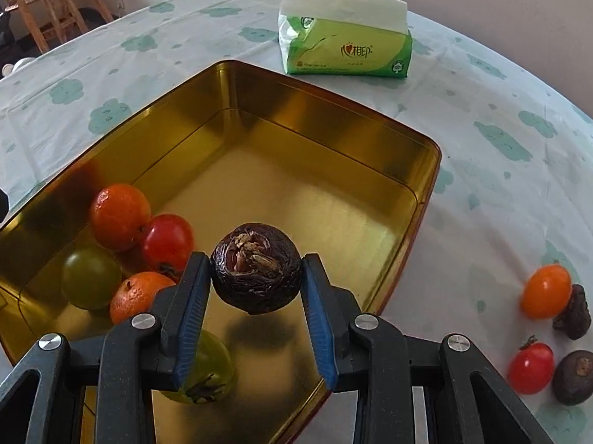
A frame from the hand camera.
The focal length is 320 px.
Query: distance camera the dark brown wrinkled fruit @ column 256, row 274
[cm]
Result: Roughly 10.6 cm
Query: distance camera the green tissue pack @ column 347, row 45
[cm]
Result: Roughly 27.5 cm
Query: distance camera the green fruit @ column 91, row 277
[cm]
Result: Roughly 14.1 cm
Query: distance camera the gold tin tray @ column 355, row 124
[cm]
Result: Roughly 20.3 cm
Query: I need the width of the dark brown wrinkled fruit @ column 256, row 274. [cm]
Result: Roughly 3.3 cm
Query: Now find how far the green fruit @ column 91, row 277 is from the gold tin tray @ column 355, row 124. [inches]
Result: Roughly 7.3 in
